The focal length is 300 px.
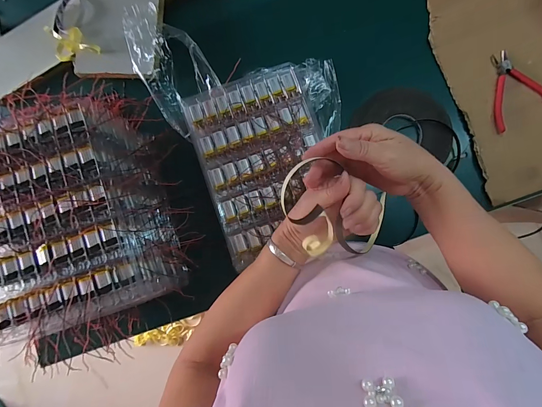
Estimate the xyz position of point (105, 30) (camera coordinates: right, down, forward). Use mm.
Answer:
(-344, -361, 629)

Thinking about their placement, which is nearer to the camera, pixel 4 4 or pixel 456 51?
pixel 456 51

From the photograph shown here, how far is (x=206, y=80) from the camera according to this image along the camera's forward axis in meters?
0.63

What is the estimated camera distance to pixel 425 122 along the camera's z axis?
57.0 centimetres

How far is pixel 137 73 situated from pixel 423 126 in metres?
0.59

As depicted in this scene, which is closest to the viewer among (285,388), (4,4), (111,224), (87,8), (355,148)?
(285,388)

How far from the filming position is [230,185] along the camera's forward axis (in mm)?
520

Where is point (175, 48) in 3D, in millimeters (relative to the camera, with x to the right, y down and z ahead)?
(-197, -321, 619)

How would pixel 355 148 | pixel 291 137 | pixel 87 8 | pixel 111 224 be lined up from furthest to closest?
1. pixel 87 8
2. pixel 291 137
3. pixel 111 224
4. pixel 355 148

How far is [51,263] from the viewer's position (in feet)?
1.47

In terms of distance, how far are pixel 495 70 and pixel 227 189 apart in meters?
0.58

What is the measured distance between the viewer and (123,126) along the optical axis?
54.6 centimetres

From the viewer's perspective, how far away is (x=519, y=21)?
565 mm

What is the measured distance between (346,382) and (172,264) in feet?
1.49

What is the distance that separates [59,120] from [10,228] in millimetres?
176

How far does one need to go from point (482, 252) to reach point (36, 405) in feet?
7.17

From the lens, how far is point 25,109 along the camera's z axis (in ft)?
1.54

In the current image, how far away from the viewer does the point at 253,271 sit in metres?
0.38

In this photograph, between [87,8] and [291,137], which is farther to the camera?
[87,8]

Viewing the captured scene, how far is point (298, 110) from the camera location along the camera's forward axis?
0.52 m

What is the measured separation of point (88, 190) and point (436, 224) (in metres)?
0.47

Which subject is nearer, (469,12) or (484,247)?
(484,247)

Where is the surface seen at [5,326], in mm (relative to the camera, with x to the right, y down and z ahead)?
(-389, 180, 455)
